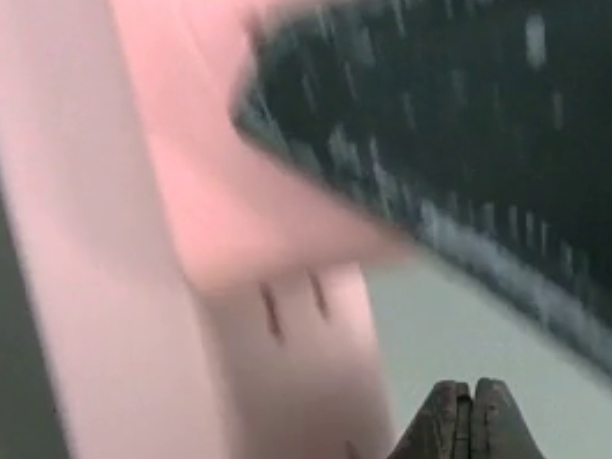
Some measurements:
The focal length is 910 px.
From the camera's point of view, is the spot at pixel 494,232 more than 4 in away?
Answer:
no
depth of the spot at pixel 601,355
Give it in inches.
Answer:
2.4 in or so.
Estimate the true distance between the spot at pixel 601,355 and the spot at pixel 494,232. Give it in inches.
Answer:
My estimate is 0.5 in.
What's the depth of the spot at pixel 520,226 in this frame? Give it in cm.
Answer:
Estimated at 6.4 cm.
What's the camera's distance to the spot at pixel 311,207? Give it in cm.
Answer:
Close to 8.4 cm.
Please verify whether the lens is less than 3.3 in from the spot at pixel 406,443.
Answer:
no
